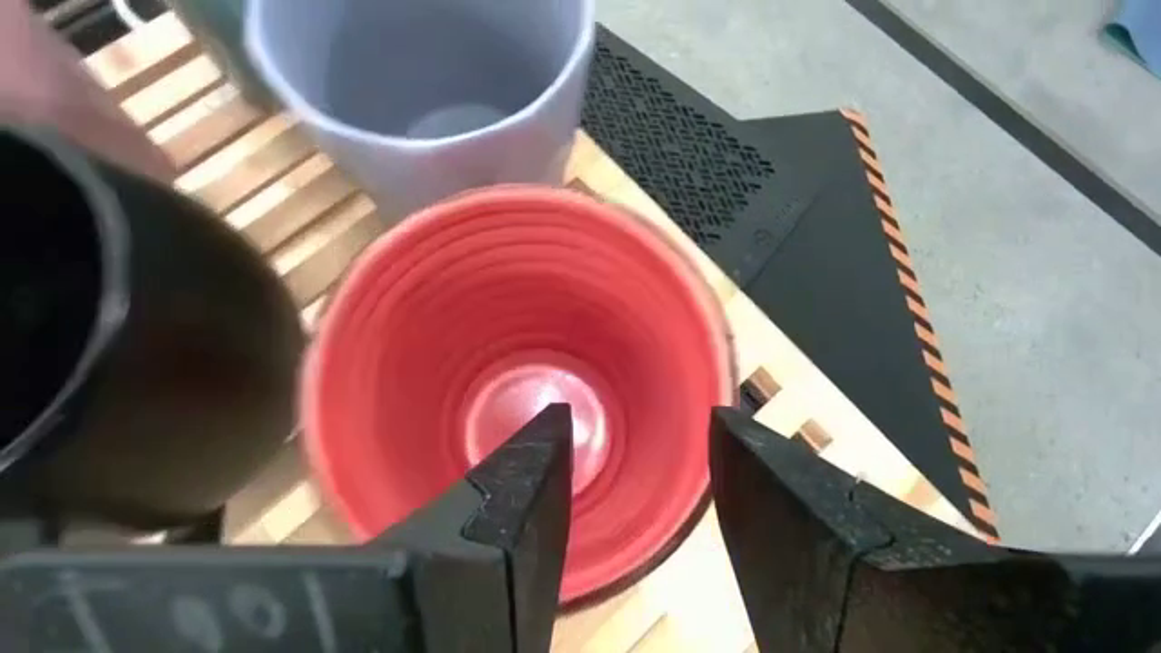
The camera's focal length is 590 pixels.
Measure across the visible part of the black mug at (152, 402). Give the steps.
Physical size ≈ 8.6 cm
Opposite edges: (152, 182), (152, 528)
Size in the image = 528 - 182 = 346 px
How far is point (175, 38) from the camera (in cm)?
27.3
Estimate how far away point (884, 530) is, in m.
0.062
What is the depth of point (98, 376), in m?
0.113
